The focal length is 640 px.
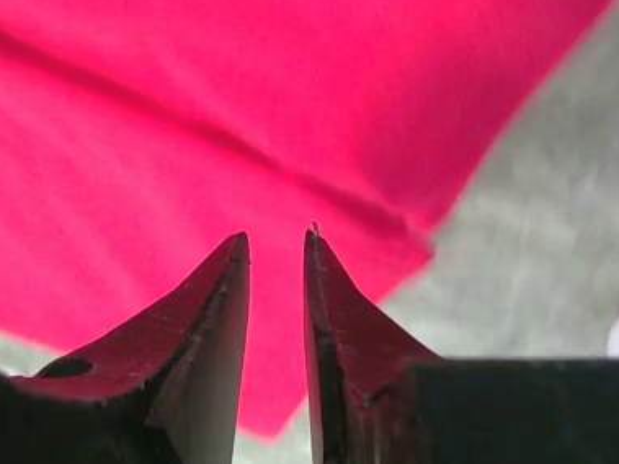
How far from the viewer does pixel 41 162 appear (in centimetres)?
20.2

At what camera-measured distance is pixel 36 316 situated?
246 millimetres

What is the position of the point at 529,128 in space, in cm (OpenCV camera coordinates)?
(6.7, -3.2, 19.5)

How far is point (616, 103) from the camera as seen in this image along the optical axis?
190 mm

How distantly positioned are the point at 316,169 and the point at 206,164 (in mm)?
35

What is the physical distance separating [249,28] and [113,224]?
8.6cm

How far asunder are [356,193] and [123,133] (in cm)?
7.7

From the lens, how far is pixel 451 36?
0.18 m

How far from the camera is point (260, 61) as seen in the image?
18.0 cm

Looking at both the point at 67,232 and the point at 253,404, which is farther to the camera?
the point at 253,404

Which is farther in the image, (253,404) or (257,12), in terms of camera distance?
(253,404)

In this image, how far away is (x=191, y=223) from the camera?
0.715 ft

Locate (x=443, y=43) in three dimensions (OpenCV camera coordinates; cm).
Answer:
(3.8, -5.3, 17.8)

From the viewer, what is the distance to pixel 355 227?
8.64 inches

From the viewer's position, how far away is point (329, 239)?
8.77 inches

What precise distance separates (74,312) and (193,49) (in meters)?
0.12

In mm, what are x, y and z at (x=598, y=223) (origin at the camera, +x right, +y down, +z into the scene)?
(98, -3, 219)

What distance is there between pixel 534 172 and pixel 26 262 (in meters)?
0.18

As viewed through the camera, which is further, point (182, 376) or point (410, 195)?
point (410, 195)

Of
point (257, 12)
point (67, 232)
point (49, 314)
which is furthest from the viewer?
point (49, 314)

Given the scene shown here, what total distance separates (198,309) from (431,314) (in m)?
0.16

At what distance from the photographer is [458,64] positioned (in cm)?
18.2

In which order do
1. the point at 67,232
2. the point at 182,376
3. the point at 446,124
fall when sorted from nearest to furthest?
the point at 182,376
the point at 446,124
the point at 67,232
